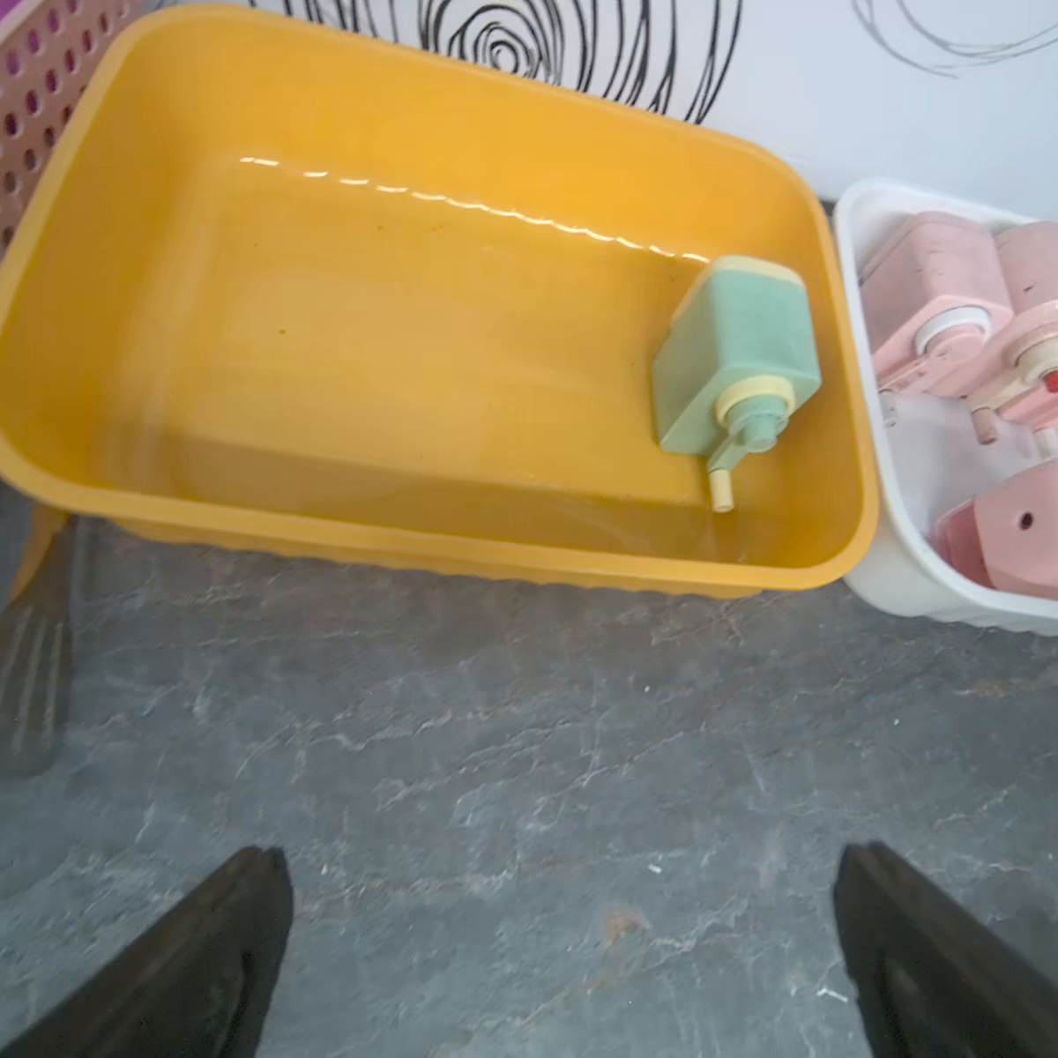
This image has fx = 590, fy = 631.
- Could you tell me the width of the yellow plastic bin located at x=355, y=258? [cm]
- 35.1 cm
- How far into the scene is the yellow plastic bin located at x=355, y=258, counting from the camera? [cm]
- 32.6 cm
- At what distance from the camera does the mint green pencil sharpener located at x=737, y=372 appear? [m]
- 0.264 m
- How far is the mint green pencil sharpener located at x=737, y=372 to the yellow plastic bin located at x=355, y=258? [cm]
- 21.5 cm
